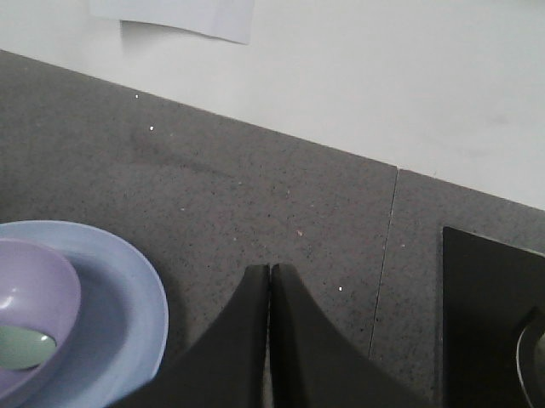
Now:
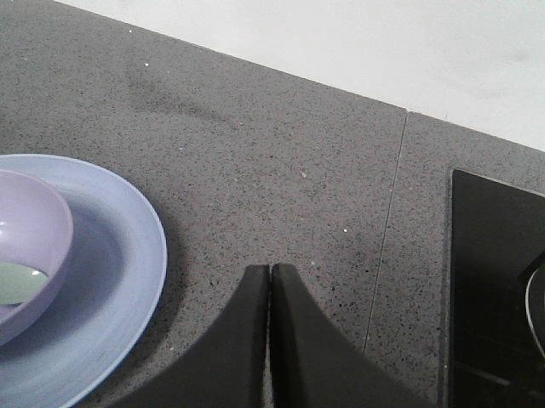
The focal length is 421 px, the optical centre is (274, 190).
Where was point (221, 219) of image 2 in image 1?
[221, 279]
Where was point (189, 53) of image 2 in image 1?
[191, 116]
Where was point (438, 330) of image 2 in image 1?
[431, 389]
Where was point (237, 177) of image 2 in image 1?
[236, 236]
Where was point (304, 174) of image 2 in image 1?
[300, 233]
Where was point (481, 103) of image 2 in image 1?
[467, 161]
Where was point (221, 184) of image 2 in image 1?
[221, 243]
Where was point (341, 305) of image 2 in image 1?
hidden
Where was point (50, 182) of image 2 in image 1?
[59, 246]
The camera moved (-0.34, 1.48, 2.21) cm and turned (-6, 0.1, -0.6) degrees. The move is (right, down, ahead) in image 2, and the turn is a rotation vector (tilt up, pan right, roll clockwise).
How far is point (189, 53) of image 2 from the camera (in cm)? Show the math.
Match in image 1: (191, 116)
Lens distortion: small
Corrected for the turn = (191, 116) rotated by (6, -0.1, 0.6) degrees = (189, 69)
Shift in y = 69 − 53 = 16 px
Pixels from centre = 69 − 190 = -121 px
Depth = (focal length × move down − pixels from centre × move ahead) ÷ shift = (421 × 1.48 − (-121) × 2.21) ÷ 16 = (623.08 − (-267.41)) ÷ 16 = 890.49 ÷ 16 = 55.7 cm
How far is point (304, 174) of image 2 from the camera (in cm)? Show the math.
Match in image 1: (300, 233)
Lens distortion: small
Corrected for the turn = (300, 233) rotated by (6, -0.1, 0.6) degrees = (299, 189)
Shift in y = 189 − 174 = 15 px
Pixels from centre = 189 − 190 = -1 px
Depth = (focal length × move down − pixels from centre × move ahead) ÷ shift = (421 × 1.48 − (-1) × 2.21) ÷ 15 = (623.08 − (-2.21)) ÷ 15 = 625.29 ÷ 15 = 41.7 cm
